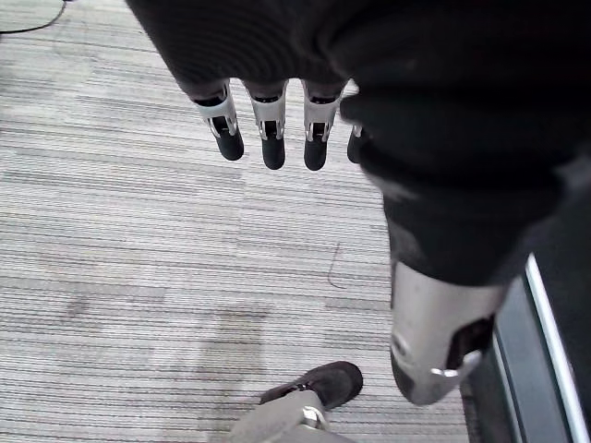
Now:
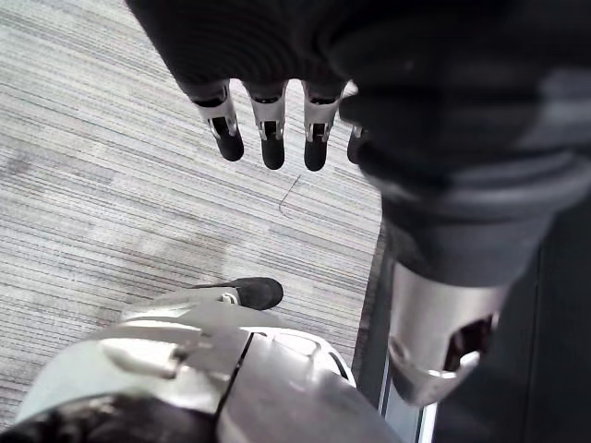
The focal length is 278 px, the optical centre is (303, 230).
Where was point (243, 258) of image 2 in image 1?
[307, 345]
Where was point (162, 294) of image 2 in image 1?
[234, 410]
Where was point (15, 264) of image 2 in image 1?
[81, 413]
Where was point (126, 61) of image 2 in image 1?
[161, 187]
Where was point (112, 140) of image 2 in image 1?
[159, 260]
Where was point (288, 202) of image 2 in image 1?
[336, 272]
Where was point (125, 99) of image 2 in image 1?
[165, 219]
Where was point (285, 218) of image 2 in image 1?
[338, 289]
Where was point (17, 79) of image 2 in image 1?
[69, 228]
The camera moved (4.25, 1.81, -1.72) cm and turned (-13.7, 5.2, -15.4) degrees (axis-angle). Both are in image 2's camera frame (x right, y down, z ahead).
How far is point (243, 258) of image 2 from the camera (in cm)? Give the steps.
Same point in image 1: (307, 345)
Lens distortion: small
Without the rotation = (307, 345) rotated by (13.7, -5.2, 15.4) degrees = (262, 268)
Disparity in x = 262 − 243 = 19 px
Pixels from centre = 262 − 303 = -41 px
Depth = (focal length × move right − pixels from centre × move ahead) ÷ disparity = (278 × 4.25 − (-41) × (-1.72)) ÷ 19 = (1181.5 − 70.52) ÷ 19 = 1110.98 ÷ 19 = 58.5 cm
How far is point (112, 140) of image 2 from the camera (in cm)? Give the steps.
Same point in image 1: (159, 260)
Lens distortion: small
Without the rotation = (159, 260) rotated by (13.7, -5.2, 15.4) degrees = (128, 148)
Disparity in x = 128 − 112 = 16 px
Pixels from centre = 128 − 303 = -175 px
Depth = (focal length × move right − pixels from centre × move ahead) ÷ disparity = (278 × 4.25 − (-175) × (-1.72)) ÷ 16 = (1181.5 − 301) ÷ 16 = 880.5 ÷ 16 = 55.0 cm
